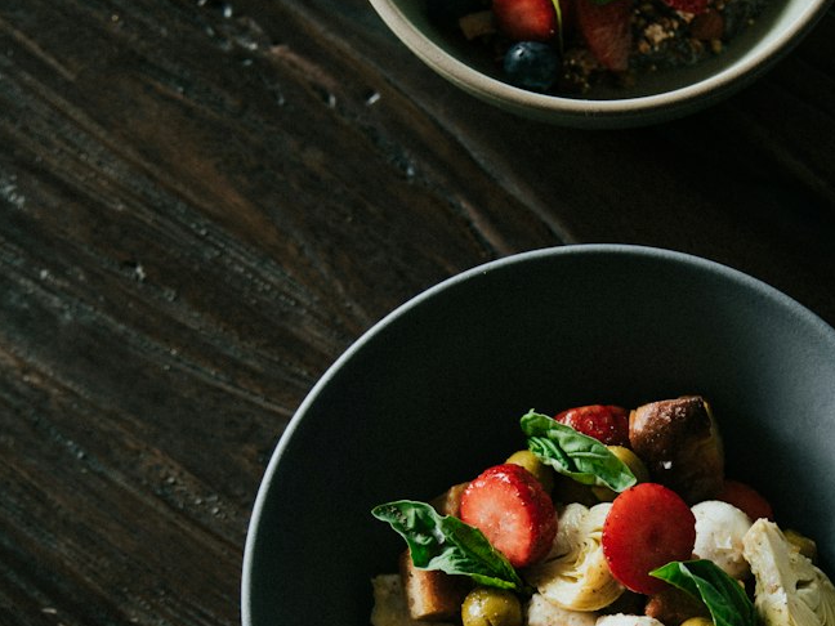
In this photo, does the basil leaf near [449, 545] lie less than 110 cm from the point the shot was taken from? yep
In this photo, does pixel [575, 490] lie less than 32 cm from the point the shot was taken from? nope
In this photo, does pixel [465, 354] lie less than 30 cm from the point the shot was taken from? nope
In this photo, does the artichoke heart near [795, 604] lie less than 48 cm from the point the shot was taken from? nope
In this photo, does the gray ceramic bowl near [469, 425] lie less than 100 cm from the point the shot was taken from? yep
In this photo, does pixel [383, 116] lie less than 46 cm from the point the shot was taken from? nope
